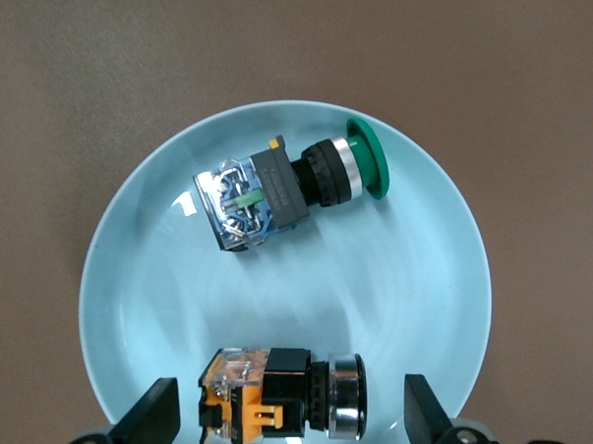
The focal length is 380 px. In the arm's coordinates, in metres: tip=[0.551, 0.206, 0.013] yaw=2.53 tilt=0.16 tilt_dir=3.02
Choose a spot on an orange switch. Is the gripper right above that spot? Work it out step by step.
Orange switch: at (280, 401)
Going straight down, the gripper lands at: (293, 383)
Gap right in the image ≈ -0.006 m
Gap up in the image ≈ -0.002 m
Image right, in the arm's axes = (cos(yaw), sin(yaw)) = (cos(2.53), sin(2.53)) = (-0.819, 0.574)
Image up, in the arm's axes = (-sin(yaw), cos(yaw)) = (-0.574, -0.819)
Move = gap right × image right + gap up × image up = -0.006 × (-0.819, 0.574) + (-0.002) × (-0.574, -0.819) = (0.006, -0.002) m
Goal = tip + move = (0.551, 0.206) + (0.006, -0.002) = (0.557, 0.204) m
Distance to move = √(0.006² + (-0.002)²) = 0.006 m
Lined up (within 0.02 m)? 0.006 < 0.02, so yes
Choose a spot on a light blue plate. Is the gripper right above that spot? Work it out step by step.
Light blue plate: at (413, 285)
Going straight down, the gripper lands at: (293, 383)
Gap right in the image ≈ 0.064 m
Gap up in the image ≈ 0.038 m
Image right, in the arm's axes = (cos(yaw), sin(yaw)) = (cos(2.53), sin(2.53)) = (-0.819, 0.574)
Image up, in the arm's axes = (-sin(yaw), cos(yaw)) = (-0.574, -0.819)
Move = gap right × image right + gap up × image up = 0.064 × (-0.819, 0.574) + 0.038 × (-0.574, -0.819) = (-0.074, 0.006) m
Goal = tip + move = (0.551, 0.206) + (-0.074, 0.006) = (0.477, 0.212) m
Distance to move = √((-0.074)² + 0.006²) = 0.074 m
Lined up (within 0.02 m)? 0.074 ≥ 0.02, so no
